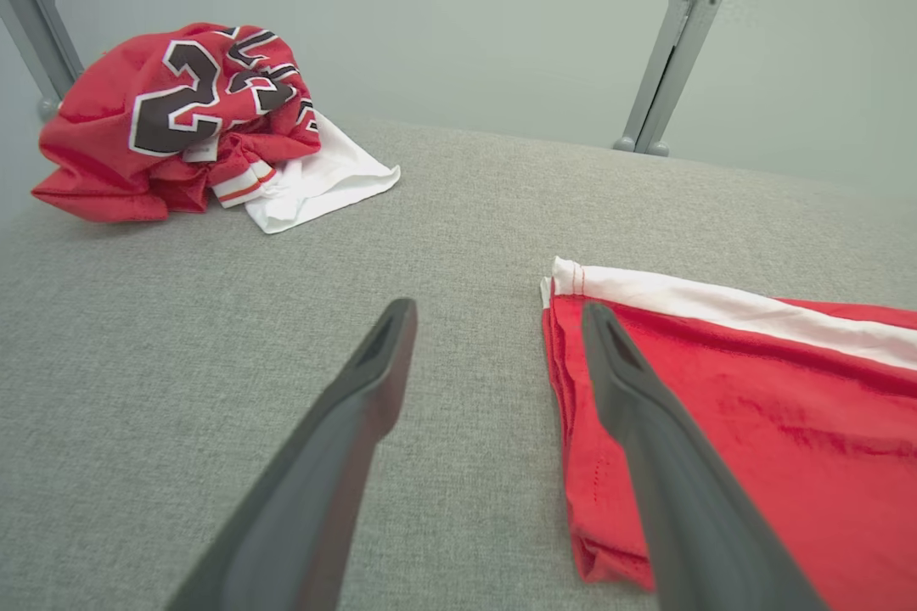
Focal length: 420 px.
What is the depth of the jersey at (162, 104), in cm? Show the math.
Actual size ~ 10.6 cm
Endpoints: (147, 35), (186, 211)
Apparent size = sqrt((186 - 147)**2 + (211 - 35)**2) = 180 px
Depth = focal length * actual size / apparent size = 420 * 10.6 / 180 = 24.7 cm
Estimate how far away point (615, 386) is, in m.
0.081
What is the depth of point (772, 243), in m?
0.322
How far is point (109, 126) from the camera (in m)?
0.211
